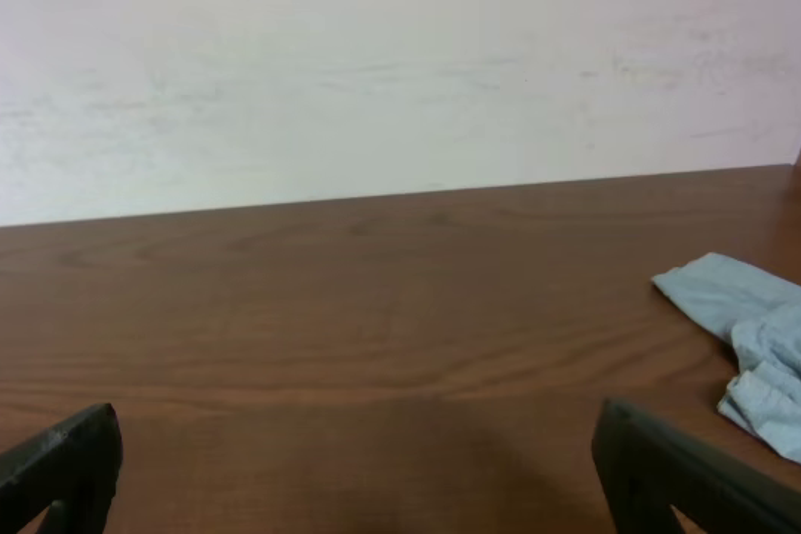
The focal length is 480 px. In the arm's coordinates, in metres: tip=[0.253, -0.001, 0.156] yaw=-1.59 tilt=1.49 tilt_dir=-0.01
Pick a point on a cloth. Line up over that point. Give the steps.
Cloth: pixel (764, 313)
Going straight down, the gripper lands: below the picture
Gap right in the picture ≈ 0.286 m
Gap up in the picture ≈ 0.225 m
Picture right, in the arm's axes = (cos(yaw), sin(yaw)) = (cos(-1.59), sin(-1.59)) = (-0.019, -1.000)
Picture up, in the arm's axes = (-sin(yaw), cos(yaw)) = (1.000, -0.019)
Move = gap right * picture right + gap up * picture up = 0.286 * (-0.019, -1.000) + 0.225 * (1.000, -0.019) = (0.220, -0.290) m
Target = tip + move = (0.253, -0.001) + (0.220, -0.290) = (0.473, -0.291) m
Distance to move = sqrt(0.220^2 + (-0.290)^2) = 0.364 m
Lined up already (within 0.02 m)? 0.364 >= 0.02, so no
